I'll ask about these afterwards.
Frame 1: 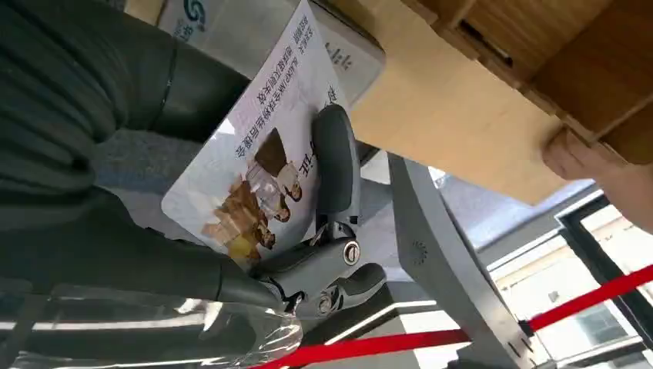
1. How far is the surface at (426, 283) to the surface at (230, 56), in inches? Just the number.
44.8
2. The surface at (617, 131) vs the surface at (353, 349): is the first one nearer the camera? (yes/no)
yes
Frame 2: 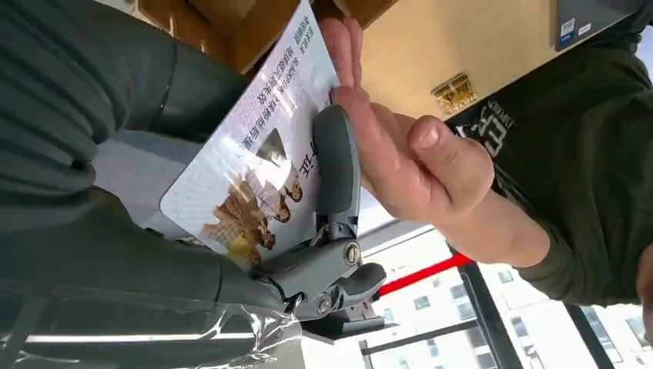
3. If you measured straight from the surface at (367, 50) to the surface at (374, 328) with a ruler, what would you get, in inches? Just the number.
39.6
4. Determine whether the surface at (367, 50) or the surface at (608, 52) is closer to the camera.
surface at (367, 50)
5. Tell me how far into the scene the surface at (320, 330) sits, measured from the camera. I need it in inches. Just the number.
39.1
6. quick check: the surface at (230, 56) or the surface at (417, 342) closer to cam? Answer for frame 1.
surface at (230, 56)
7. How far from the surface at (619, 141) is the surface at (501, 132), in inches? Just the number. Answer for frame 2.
8.2
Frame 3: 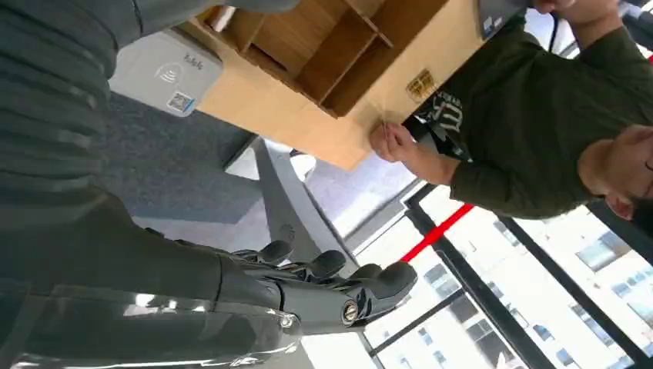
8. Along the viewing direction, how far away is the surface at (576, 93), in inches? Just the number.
29.7
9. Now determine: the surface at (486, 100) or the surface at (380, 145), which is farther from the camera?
surface at (486, 100)
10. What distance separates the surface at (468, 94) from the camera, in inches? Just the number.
35.9
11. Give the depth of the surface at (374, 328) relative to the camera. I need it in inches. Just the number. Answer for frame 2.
45.7
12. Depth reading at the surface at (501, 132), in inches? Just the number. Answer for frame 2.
29.0
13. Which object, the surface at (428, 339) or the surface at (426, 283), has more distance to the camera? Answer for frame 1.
surface at (426, 283)
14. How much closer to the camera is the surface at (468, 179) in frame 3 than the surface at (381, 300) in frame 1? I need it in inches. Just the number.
83.1
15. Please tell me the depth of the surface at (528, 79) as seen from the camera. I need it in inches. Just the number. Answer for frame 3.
32.6
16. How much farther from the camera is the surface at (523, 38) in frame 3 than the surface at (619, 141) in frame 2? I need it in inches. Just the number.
11.4
